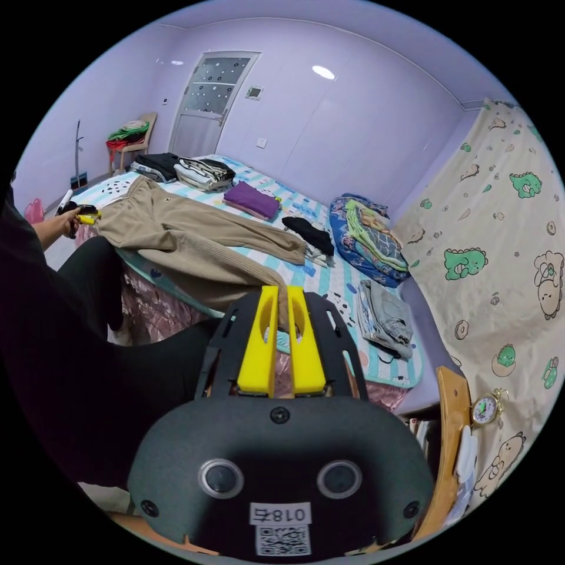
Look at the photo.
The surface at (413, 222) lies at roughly 40.8 inches from the camera.
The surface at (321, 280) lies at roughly 31.9 inches from the camera.
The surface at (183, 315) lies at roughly 21.0 inches from the camera.
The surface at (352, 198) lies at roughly 57.2 inches from the camera.
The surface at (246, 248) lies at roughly 27.8 inches from the camera.
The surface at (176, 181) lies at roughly 32.2 inches from the camera.
